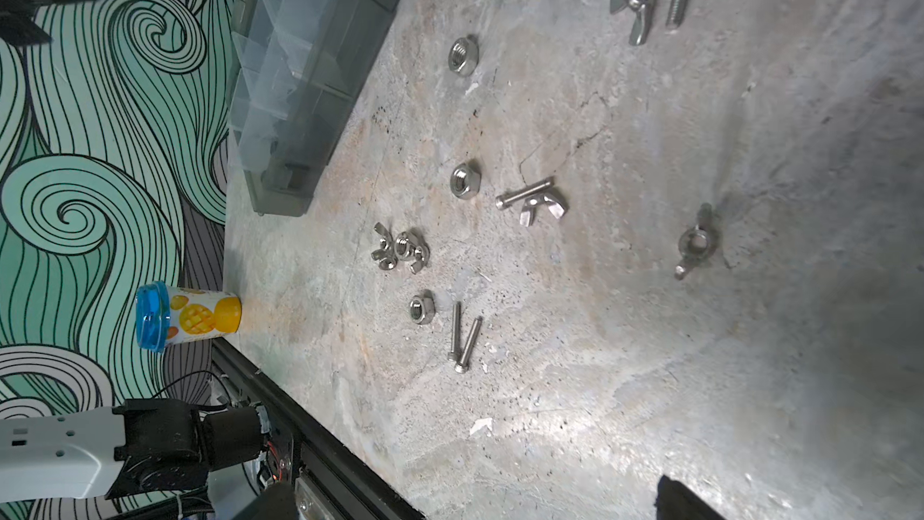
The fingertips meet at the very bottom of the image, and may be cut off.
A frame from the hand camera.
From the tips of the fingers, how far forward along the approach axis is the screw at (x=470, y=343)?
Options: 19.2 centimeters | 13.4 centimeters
13.4 centimeters
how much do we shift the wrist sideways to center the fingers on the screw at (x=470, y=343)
0.2 centimeters right
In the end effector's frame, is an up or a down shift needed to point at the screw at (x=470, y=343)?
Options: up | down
down
